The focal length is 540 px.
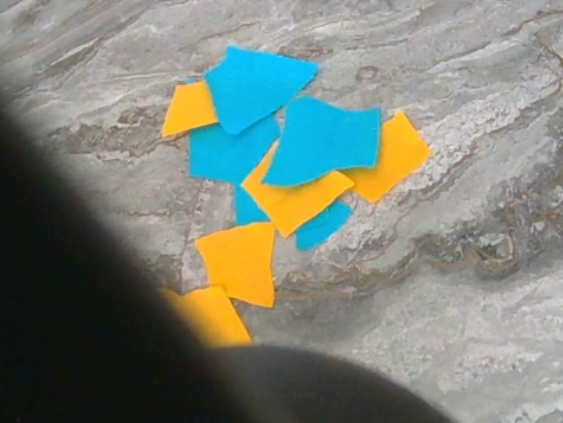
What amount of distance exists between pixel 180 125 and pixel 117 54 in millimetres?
112

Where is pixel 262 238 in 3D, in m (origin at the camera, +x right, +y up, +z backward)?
(-0.012, -0.016, -0.322)

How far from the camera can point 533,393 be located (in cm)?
24.4

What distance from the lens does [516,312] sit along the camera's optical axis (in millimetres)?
260

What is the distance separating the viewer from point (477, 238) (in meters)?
0.281

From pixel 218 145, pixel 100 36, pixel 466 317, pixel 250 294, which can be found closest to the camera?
pixel 466 317

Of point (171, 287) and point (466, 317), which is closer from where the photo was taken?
point (466, 317)

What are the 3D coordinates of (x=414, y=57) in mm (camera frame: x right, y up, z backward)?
(81, 94, -339)

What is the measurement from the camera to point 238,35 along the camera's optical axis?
0.399m

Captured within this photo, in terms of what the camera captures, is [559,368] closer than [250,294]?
Yes

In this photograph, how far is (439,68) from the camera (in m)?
0.330

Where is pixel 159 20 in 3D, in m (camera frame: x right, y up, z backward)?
(-0.100, 0.155, -0.438)

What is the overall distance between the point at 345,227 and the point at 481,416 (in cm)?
11.7

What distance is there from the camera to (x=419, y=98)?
0.326 metres

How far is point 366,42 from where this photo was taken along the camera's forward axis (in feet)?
1.170

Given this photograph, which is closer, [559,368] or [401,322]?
[559,368]

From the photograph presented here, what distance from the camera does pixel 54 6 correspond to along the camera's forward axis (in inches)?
19.66

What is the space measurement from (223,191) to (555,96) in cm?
19.6

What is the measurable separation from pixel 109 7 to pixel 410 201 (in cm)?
32.7

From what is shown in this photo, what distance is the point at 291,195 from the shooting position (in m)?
0.325

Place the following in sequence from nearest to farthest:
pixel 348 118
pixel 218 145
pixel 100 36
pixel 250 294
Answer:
pixel 250 294
pixel 348 118
pixel 218 145
pixel 100 36

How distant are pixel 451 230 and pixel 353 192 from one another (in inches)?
2.28

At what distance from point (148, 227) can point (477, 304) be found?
0.676 feet
